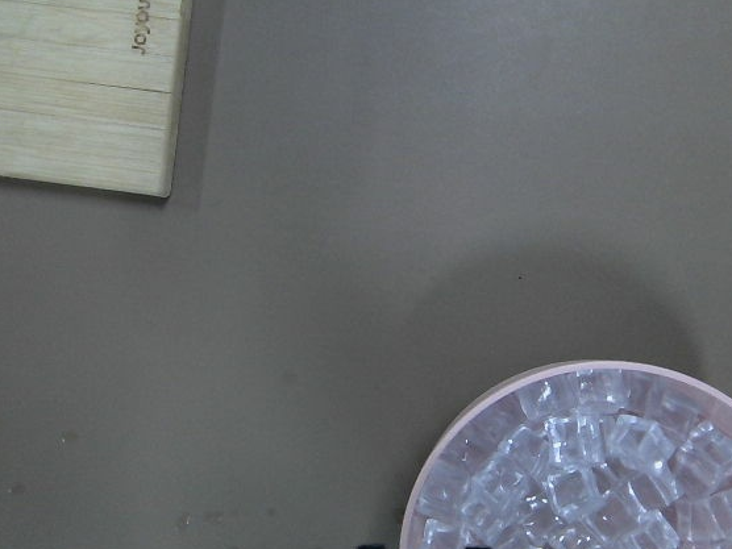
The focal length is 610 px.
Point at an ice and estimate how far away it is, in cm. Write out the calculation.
Pixel: (574, 435)
Endpoints: (549, 444), (601, 437)
Apparent size = √((601 - 549)² + (444 - 437)²) = 52 px
Actual size ≈ 2.7 cm
Depth = focal length · actual size / apparent size = 610 · 2.7 / 52 = 31.7 cm
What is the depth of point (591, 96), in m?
0.374
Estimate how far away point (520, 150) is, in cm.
37.8
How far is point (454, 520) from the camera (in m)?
0.319
